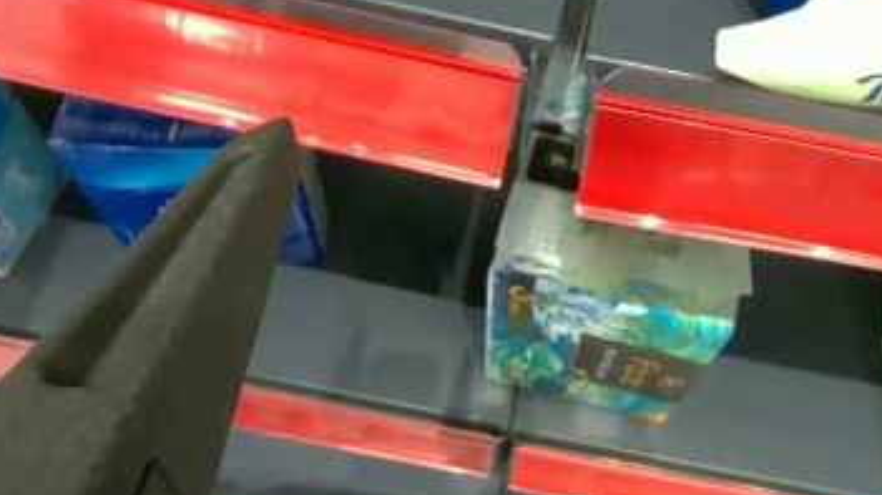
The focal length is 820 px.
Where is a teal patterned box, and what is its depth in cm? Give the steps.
Position in the image: (611, 297)
Edge pixels: (490, 274), (724, 341)
Size in the image = √((724 - 490)² + (341 - 274)²) = 243 px
Actual size ≈ 13.5 cm
Depth = focal length · actual size / size in the image = 820 · 13.5 / 243 = 45.6 cm
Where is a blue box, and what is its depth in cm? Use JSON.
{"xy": [136, 152], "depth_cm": 52.7}
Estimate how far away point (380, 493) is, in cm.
85.4
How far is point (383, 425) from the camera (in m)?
0.598
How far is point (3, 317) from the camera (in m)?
0.614
